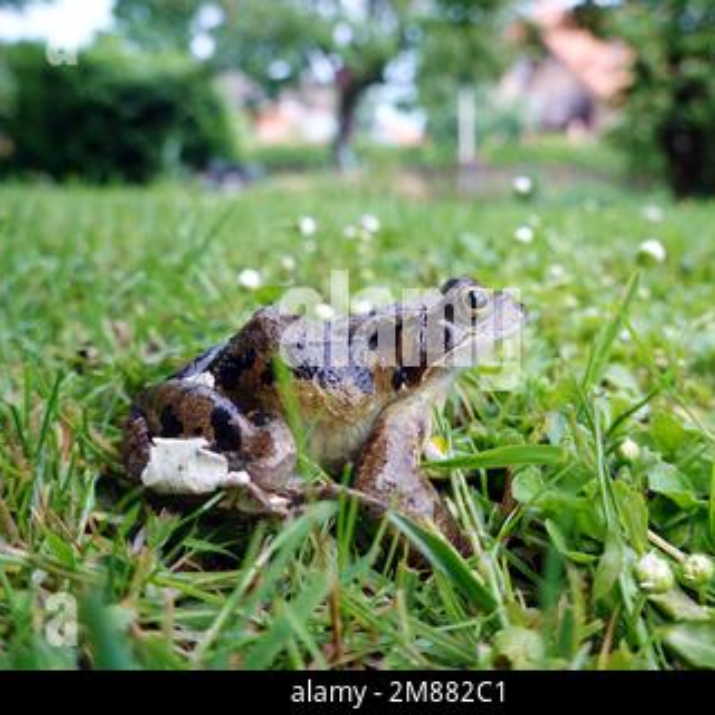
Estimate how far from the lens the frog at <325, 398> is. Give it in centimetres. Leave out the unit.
19.0
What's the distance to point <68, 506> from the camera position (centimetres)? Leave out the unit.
18.9
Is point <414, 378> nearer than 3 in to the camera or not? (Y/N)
N.
